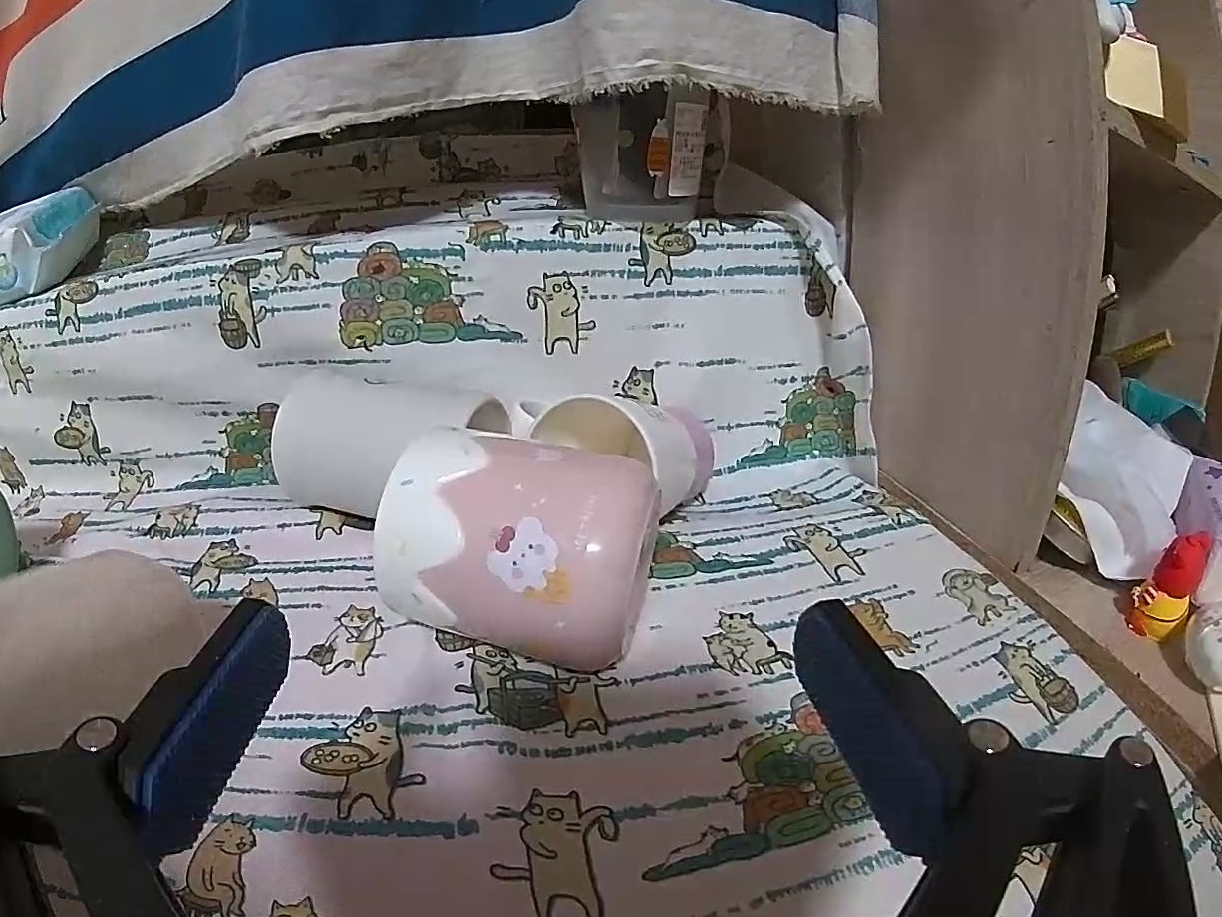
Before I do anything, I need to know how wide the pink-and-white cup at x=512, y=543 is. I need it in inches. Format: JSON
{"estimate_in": 4}
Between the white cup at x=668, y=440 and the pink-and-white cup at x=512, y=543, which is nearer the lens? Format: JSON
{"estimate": "pink-and-white cup"}
